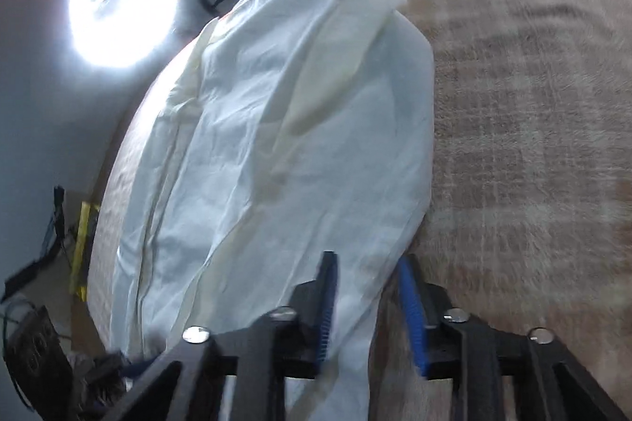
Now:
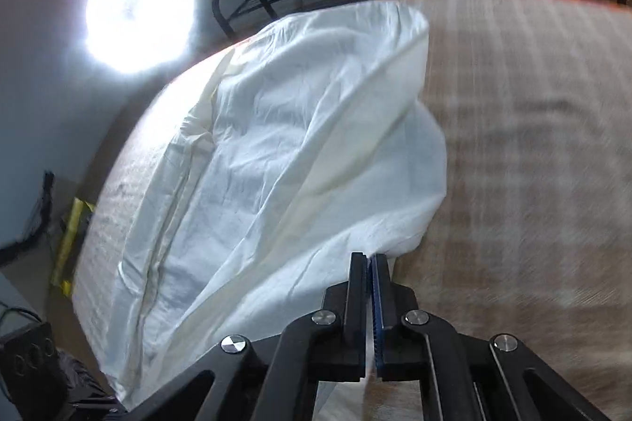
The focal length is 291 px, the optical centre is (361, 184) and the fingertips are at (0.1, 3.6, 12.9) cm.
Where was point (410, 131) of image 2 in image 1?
[391, 42]
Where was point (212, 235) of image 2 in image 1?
[200, 196]
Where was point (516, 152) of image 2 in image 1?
[520, 56]
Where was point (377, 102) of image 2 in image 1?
[352, 19]
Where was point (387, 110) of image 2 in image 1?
[365, 26]
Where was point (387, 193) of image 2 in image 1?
[374, 111]
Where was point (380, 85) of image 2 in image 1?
[354, 2]
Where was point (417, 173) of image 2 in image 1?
[400, 82]
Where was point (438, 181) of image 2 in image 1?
[426, 87]
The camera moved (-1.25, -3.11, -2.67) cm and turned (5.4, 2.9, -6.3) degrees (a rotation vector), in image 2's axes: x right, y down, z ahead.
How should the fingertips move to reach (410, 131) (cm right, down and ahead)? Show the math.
Same point in image 1: (391, 42)
Lens distortion: too large to triangulate
Estimated depth ≈ 20.3 cm
Right of the camera = (x - centre x) × depth / focal length = (410 - 361) × 20.3 / 291 = 3.4 cm
Down from the camera = (y - centre y) × depth / focal length = (131 - 184) × 20.3 / 291 = -3.7 cm
From the fingertips = (right, down, depth) - fingertips = (3.4, -3.7, 20.3) - (0.1, 3.6, 12.9) = (3.3, -7.3, 7.4) cm
Would closing now pinch that exact spot? no
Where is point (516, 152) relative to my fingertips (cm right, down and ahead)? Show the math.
Same point in image 1: (520, 56)
Lens distortion: too large to triangulate
Estimated depth ≈ 18.1 cm
Right of the camera ≈ 10.8 cm
Down from the camera ≈ -2.2 cm
From the fingertips = (right, down, depth) - fingertips = (10.8, -2.2, 18.1) - (0.1, 3.6, 12.9) = (10.7, -5.8, 5.2) cm
Would closing now pinch that exact spot? no
